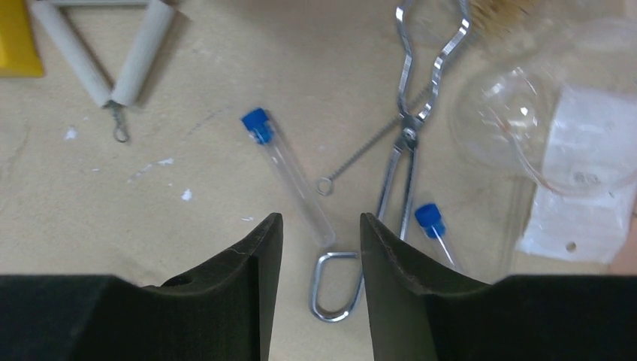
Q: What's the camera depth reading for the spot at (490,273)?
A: 19.4 cm
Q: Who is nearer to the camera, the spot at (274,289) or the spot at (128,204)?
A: the spot at (274,289)
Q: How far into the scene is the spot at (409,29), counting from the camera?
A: 16.5 cm
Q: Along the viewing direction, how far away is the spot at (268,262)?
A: 10.9 cm
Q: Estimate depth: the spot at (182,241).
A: 19.2 cm
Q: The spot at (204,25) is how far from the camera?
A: 16.5 cm
